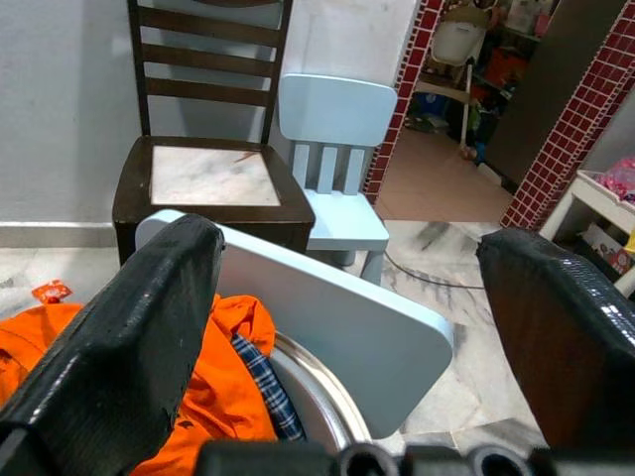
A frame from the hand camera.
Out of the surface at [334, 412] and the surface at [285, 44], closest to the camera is the surface at [334, 412].
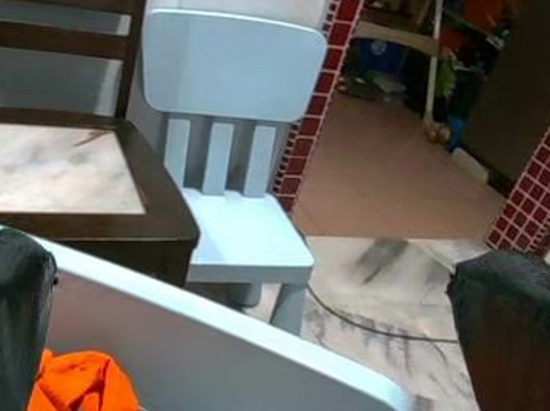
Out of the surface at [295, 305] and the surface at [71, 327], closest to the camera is the surface at [71, 327].
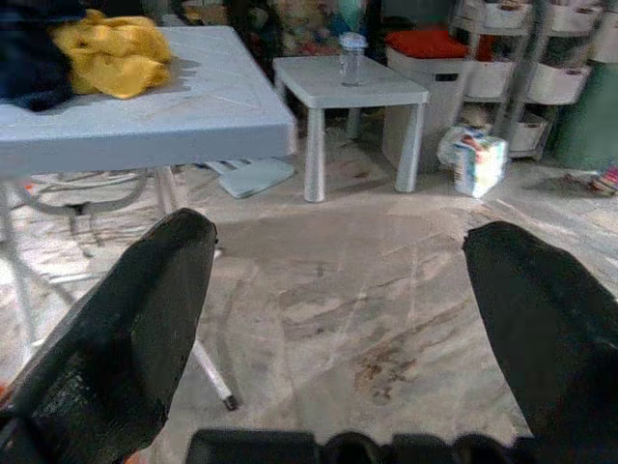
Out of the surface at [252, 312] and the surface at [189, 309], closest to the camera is the surface at [189, 309].
